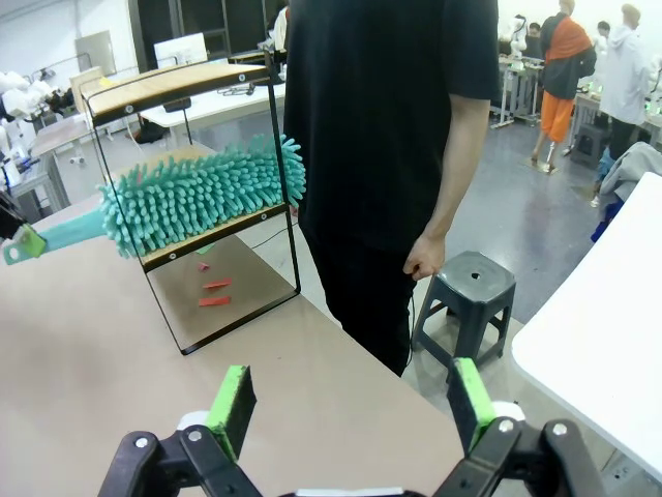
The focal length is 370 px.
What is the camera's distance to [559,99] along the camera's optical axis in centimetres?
248.2

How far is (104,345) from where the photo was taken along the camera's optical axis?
20.02 inches

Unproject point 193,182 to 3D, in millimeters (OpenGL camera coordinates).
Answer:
(-168, 92, -429)

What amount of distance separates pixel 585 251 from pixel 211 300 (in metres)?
2.230

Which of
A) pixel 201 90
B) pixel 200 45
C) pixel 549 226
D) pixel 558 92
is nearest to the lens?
pixel 201 90

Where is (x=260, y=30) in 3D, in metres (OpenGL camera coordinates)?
(-1.402, 4.461, -6.300)

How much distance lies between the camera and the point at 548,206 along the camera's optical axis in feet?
7.828

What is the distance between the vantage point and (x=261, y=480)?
1.135ft

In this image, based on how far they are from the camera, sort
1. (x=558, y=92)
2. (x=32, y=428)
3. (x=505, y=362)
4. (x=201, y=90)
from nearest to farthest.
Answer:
(x=201, y=90) < (x=32, y=428) < (x=505, y=362) < (x=558, y=92)

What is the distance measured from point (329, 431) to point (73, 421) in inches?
13.94

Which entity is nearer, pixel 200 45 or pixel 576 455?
pixel 576 455

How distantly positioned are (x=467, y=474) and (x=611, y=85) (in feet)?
9.609

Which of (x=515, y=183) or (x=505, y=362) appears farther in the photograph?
(x=515, y=183)

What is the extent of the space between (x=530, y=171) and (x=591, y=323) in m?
2.884

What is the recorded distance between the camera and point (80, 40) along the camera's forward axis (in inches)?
154.82

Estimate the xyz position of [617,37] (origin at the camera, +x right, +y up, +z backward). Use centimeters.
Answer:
(194.9, 149.9, -165.5)

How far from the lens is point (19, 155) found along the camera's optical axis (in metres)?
1.778

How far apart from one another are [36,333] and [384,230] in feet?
2.188

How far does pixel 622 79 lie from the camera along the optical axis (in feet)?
5.798

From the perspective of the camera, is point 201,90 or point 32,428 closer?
point 201,90

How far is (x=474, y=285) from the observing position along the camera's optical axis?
1216 mm

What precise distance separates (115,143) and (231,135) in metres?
1.881

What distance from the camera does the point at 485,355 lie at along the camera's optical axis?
4.459 ft
